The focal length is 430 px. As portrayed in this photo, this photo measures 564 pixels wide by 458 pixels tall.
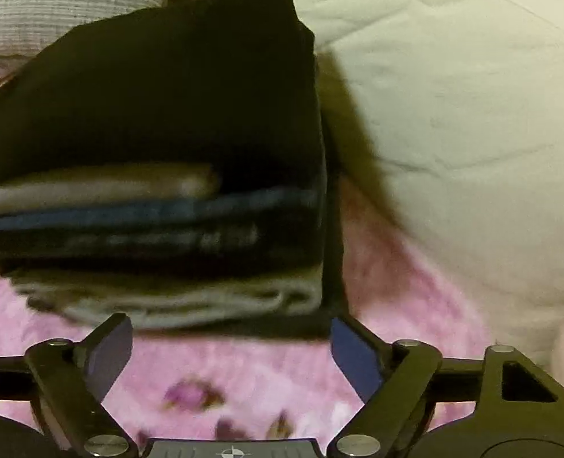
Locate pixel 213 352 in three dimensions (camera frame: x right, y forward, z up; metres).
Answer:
(-0.062, 0.384, -0.116)

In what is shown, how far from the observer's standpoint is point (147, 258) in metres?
0.33

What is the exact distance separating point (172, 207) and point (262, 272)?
0.10 m

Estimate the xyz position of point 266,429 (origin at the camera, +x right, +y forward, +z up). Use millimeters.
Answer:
(-10, 346, -175)

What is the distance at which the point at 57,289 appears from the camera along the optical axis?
0.35m

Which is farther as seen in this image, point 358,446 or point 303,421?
point 303,421

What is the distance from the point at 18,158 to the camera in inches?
10.58

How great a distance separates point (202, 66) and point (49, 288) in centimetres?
24.0

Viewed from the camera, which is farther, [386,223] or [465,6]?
[386,223]

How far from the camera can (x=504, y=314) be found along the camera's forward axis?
1.243ft

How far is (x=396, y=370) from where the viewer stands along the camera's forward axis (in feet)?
0.27

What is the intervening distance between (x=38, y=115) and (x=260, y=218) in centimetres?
18.0

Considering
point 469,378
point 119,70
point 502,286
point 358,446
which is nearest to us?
point 358,446

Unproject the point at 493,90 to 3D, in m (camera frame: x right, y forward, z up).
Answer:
(0.195, 0.341, 0.123)

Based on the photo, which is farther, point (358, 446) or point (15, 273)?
point (15, 273)

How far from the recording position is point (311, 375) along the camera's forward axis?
1.221ft

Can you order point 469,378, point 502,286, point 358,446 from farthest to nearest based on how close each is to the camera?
point 502,286 > point 469,378 > point 358,446

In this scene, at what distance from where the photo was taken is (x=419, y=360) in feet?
0.29

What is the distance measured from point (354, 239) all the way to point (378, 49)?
0.20 m

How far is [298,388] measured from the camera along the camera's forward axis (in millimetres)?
366

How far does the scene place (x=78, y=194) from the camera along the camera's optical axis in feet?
0.94

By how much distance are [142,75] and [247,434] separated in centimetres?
30.6

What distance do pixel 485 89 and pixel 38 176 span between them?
38.4cm
